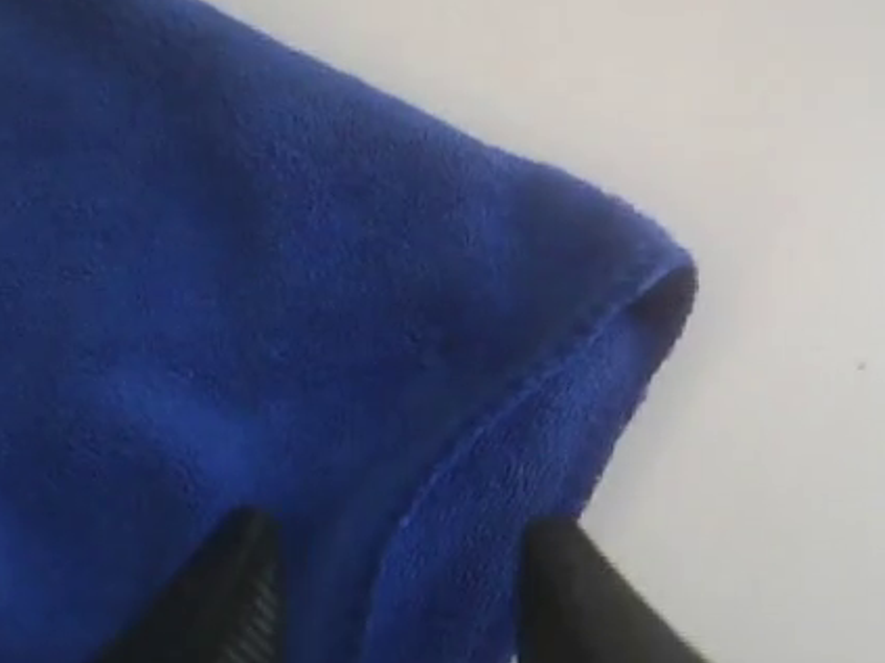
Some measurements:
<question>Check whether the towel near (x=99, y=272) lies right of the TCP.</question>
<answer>No.</answer>
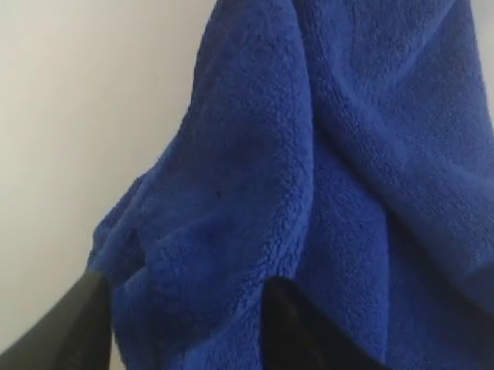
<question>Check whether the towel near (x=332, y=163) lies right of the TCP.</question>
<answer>Yes.</answer>
